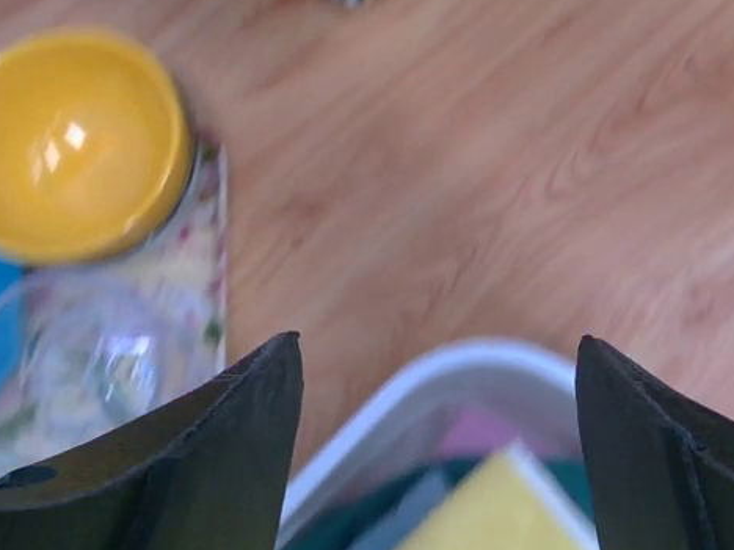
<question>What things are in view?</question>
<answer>A yellow bowl, a clear plastic or glass container, part of a blue object, a patterned tray or mat, a white bin with colourful items in it, a wooden surface and two dark gripper fingers are in view.</answer>
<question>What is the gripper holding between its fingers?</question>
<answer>Nothing</answer>
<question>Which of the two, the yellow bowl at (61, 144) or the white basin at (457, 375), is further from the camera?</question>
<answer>yellow bowl</answer>
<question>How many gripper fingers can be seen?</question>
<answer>Two gripper fingers can be seen.</answer>
